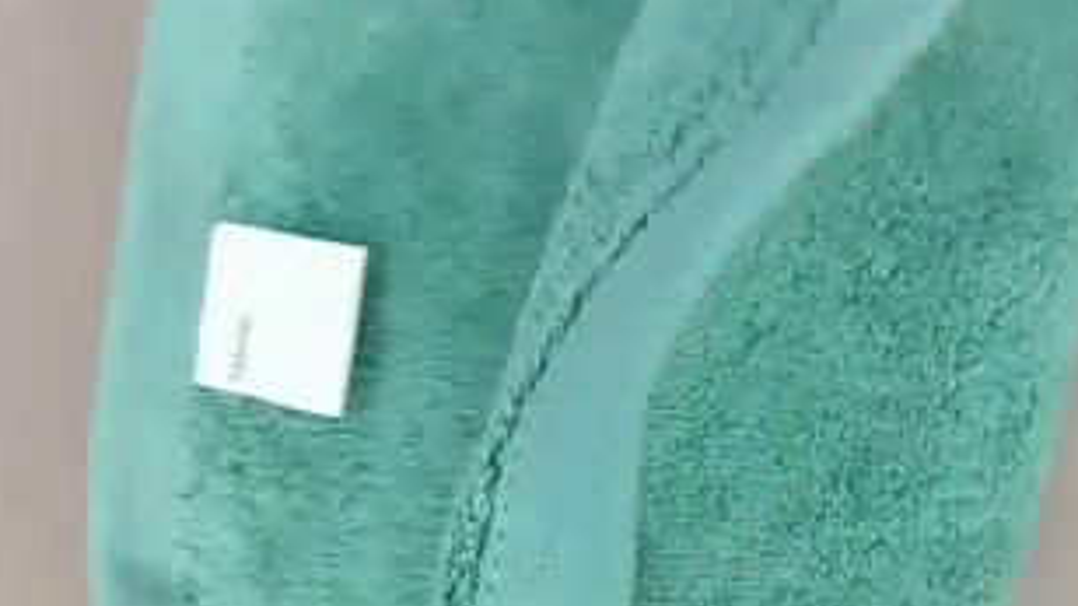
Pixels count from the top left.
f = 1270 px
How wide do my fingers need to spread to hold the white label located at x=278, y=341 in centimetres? about 3.0 centimetres
